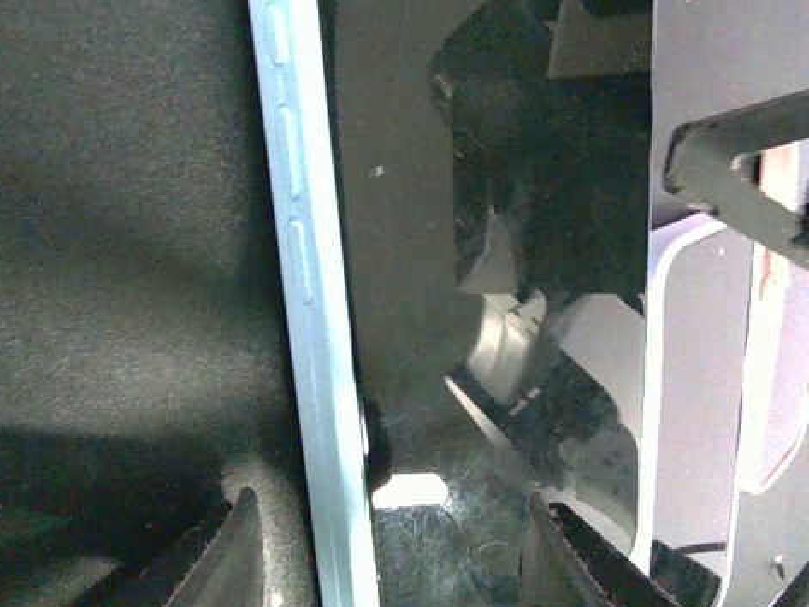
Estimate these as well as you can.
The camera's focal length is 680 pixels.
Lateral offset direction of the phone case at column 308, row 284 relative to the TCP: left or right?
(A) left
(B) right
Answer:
(A) left
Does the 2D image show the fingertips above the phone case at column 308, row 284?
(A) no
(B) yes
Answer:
(A) no
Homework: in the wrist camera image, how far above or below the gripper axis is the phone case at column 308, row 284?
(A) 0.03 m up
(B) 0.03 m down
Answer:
(A) 0.03 m up
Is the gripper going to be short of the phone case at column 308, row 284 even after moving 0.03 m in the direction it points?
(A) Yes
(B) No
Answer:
(B) No
